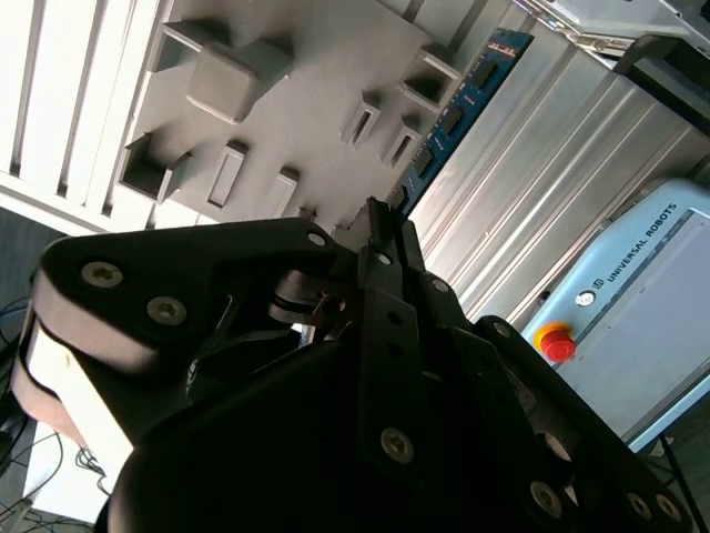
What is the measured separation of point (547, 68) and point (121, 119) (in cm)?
33.8

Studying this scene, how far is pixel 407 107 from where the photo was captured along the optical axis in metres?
0.342

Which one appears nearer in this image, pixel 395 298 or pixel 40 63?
pixel 395 298

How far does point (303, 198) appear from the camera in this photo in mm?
382

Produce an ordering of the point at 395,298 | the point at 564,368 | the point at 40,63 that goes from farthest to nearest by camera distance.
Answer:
the point at 564,368 → the point at 40,63 → the point at 395,298

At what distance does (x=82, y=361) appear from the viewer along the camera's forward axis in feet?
0.236

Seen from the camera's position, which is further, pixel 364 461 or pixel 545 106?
pixel 545 106

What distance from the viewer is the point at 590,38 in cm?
27.3

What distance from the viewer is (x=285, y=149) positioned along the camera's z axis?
14.18 inches

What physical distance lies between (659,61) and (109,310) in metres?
0.238

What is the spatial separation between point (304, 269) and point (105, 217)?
364 mm

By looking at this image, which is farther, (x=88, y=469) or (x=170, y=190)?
(x=88, y=469)

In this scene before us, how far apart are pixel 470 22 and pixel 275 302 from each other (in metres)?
0.293

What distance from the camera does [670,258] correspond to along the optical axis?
38.0cm

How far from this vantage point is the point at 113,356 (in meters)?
0.071

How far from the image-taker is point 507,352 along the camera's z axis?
0.381 ft

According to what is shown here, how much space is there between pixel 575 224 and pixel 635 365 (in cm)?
17.1

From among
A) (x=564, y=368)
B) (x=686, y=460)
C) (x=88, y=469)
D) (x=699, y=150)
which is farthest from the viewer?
(x=686, y=460)

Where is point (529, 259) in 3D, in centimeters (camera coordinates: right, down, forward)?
(16.8, -0.4, 41.9)

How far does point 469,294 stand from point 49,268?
1.325 feet

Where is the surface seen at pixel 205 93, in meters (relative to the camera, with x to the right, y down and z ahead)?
(-0.070, -0.080, 0.207)

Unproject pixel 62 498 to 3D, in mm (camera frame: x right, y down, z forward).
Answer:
(-1225, 988, 1829)

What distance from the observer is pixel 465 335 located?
0.103 metres
